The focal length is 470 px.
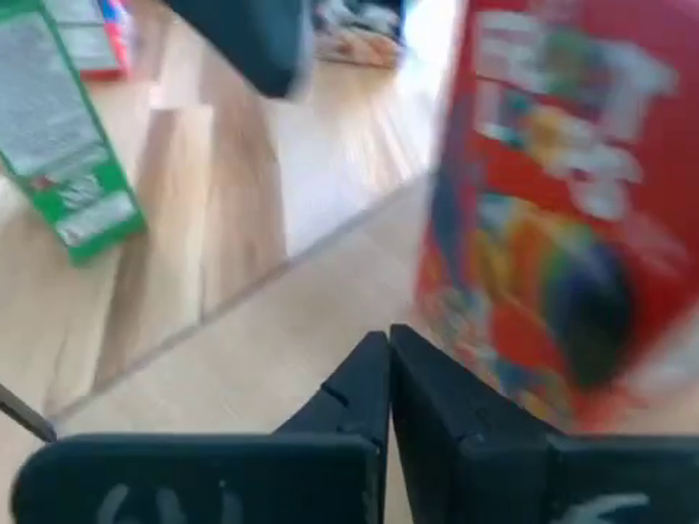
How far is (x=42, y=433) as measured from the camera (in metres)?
0.188

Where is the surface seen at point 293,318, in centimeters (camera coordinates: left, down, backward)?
(2.0, 2.0, -17.2)

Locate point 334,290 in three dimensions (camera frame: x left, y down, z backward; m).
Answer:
(0.006, 0.011, -0.181)

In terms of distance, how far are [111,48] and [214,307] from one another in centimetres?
24.7

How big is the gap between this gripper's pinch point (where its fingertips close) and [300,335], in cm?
6.5

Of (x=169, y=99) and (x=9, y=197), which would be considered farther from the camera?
(x=169, y=99)

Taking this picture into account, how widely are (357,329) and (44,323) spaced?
158 mm

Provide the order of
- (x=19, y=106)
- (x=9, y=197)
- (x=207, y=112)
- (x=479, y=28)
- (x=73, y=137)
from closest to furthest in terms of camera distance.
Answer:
(x=479, y=28) < (x=19, y=106) < (x=73, y=137) < (x=9, y=197) < (x=207, y=112)

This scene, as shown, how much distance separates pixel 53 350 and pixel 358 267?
14.7cm

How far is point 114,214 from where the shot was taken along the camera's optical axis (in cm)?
24.3

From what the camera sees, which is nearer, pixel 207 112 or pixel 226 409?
pixel 226 409

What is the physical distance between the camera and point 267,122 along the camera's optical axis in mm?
329

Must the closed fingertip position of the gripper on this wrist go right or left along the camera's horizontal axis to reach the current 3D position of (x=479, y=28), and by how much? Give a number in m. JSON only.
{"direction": "right", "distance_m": 0.019}

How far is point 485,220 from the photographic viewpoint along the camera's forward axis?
0.402 feet

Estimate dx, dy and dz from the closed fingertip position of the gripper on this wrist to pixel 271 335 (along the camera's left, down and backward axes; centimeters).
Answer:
(3.7, 0.7, -5.8)

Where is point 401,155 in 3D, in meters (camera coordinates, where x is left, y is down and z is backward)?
(-0.033, -0.069, -0.306)

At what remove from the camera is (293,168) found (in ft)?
0.976

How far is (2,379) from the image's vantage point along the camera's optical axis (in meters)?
0.205

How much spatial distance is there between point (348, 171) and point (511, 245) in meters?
0.191

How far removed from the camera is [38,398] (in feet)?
0.654

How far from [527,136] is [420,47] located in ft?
1.101

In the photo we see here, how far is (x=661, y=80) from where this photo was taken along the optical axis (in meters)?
0.076

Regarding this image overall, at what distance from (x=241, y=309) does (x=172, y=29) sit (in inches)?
14.05

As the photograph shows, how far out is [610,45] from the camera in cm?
8.1

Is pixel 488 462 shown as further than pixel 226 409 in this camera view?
No

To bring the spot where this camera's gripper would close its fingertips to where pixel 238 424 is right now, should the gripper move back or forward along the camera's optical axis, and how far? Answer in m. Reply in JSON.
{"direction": "forward", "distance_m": 0.037}

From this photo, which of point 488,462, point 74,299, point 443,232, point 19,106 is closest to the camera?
point 488,462
